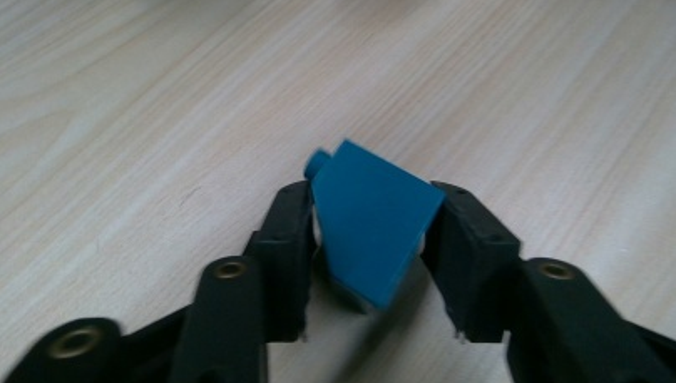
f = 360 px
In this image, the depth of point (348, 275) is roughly 7.5cm.
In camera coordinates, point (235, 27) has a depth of 15.0cm.
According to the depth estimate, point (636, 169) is 12.5cm from the camera.
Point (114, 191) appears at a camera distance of 12.3cm.
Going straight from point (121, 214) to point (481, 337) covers 11.3cm.
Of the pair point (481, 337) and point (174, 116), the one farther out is point (174, 116).
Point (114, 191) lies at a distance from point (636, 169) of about 18.0cm.
